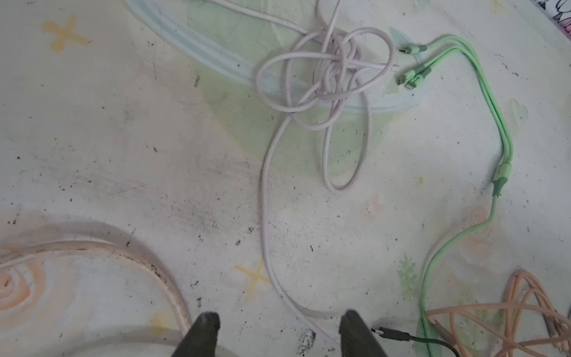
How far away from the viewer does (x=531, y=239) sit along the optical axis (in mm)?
350

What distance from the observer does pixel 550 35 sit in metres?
0.422

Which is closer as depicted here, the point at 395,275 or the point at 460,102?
the point at 395,275

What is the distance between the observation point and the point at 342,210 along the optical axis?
24.3cm

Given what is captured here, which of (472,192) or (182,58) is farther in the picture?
(472,192)

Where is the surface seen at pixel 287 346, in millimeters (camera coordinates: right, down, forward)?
(1, 109, 213)

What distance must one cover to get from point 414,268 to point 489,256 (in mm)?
107

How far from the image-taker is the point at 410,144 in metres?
0.282

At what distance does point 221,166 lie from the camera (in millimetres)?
203

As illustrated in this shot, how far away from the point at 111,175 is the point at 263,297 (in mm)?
123

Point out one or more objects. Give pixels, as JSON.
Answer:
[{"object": "pink cord", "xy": [151, 273]}]

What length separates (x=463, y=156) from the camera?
31.4cm

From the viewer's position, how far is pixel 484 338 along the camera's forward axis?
0.985 ft

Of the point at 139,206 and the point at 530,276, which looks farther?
the point at 530,276

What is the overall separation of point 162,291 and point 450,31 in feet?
1.210

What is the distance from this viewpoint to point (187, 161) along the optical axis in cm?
19.4

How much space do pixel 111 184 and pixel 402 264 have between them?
0.765ft

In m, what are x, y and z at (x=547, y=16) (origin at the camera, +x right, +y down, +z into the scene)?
(0.422, -0.245, 0.469)
